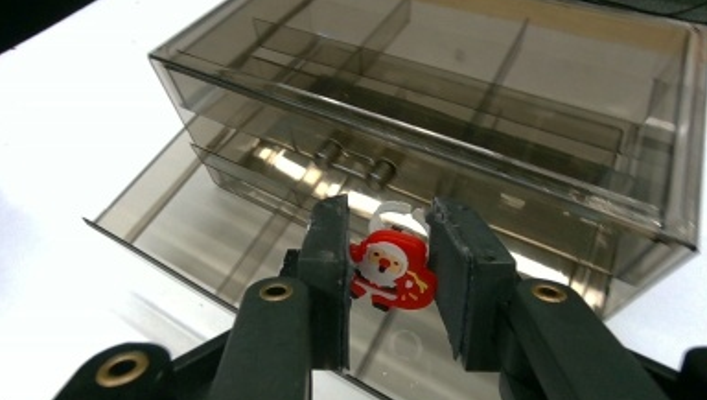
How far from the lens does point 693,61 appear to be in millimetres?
167

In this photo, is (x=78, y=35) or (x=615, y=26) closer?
(x=615, y=26)

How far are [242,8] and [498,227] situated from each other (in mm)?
177

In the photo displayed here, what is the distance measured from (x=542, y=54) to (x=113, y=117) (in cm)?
31.9

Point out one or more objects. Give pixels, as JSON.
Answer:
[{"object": "little red Santa ring", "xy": [391, 270]}]

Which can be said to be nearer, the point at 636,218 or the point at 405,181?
the point at 636,218

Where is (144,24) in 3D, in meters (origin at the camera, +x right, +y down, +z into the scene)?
(-0.214, -0.179, 0.410)

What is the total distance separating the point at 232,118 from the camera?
0.198m

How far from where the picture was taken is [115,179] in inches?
11.32

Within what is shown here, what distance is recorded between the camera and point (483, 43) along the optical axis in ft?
0.737

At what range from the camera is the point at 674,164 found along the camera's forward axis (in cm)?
13.6

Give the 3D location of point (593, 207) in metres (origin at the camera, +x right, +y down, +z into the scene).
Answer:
(0.077, 0.002, 0.127)

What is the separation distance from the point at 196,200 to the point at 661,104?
0.264 metres

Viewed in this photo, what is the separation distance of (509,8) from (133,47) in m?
0.347

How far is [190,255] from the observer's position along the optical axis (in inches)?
9.71

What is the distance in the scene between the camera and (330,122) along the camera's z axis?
0.162 meters

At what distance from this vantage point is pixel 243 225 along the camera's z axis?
0.843ft

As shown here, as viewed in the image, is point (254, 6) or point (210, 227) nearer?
point (254, 6)
